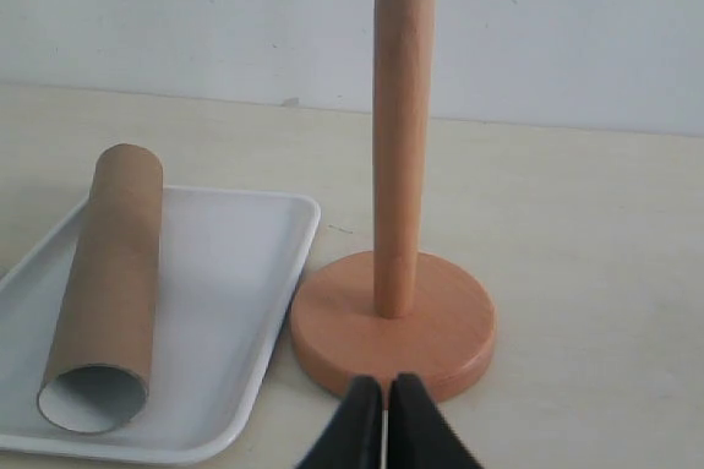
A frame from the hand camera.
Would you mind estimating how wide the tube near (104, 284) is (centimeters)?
~5.3 centimeters
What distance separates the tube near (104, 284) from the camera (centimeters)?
~35.3 centimeters
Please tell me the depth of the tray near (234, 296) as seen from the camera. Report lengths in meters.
~0.416 meters
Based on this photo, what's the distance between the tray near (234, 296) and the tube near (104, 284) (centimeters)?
~8.7 centimeters
